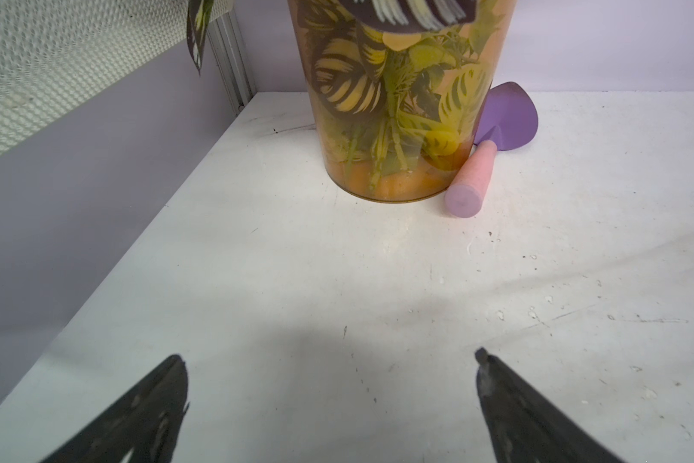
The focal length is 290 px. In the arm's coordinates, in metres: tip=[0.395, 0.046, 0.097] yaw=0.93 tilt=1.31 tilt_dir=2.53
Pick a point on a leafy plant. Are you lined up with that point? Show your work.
Leafy plant: at (393, 101)
Where the gripper would land if lowered straight down: (354, 438)
Error right in the image ≈ 0.041 m
Error up in the image ≈ 0.160 m
Image right, in the arm's axes = (cos(yaw), sin(yaw)) = (cos(0.93), sin(0.93)) = (0.598, 0.802)
Image up, in the arm's axes = (-sin(yaw), cos(yaw)) = (-0.802, 0.598)
Move = error right · image right + error up · image up = 0.041 · (0.598, 0.802) + 0.160 · (-0.802, 0.598) = (-0.104, 0.129) m
Target = tip + move = (0.395, 0.046) + (-0.104, 0.129) = (0.291, 0.175) m
Length of the move = √((-0.104)² + 0.129²) = 0.166 m
Lined up (within 0.02 m)? 0.166 ≥ 0.02, so no
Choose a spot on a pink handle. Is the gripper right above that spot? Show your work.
Pink handle: at (472, 176)
Where the gripper would land if lowered straight down: (354, 438)
Error right in the image ≈ 0.100 m
Error up in the image ≈ 0.143 m
Image right, in the arm's axes = (cos(yaw), sin(yaw)) = (cos(0.93), sin(0.93)) = (0.598, 0.802)
Image up, in the arm's axes = (-sin(yaw), cos(yaw)) = (-0.802, 0.598)
Move = error right · image right + error up · image up = 0.100 · (0.598, 0.802) + 0.143 · (-0.802, 0.598) = (-0.055, 0.166) m
Target = tip + move = (0.395, 0.046) + (-0.055, 0.166) = (0.340, 0.212) m
Length of the move = √((-0.055)² + 0.166²) = 0.175 m
Lined up (within 0.02 m)? 0.175 ≥ 0.02, so no
